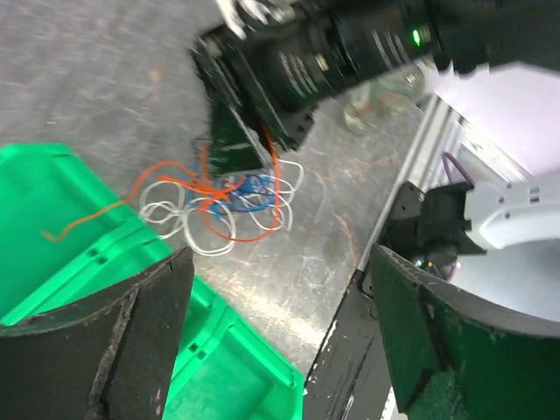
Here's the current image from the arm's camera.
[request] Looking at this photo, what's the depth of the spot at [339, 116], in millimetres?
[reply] Depth: 540 mm.
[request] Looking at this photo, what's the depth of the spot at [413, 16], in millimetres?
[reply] Depth: 179 mm.
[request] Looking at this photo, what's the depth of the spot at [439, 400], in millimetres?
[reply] Depth: 83 mm.
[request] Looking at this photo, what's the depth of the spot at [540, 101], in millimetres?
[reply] Depth: 562 mm.
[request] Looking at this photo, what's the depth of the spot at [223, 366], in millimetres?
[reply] Depth: 380 mm.
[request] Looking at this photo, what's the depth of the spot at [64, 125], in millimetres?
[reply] Depth: 385 mm.
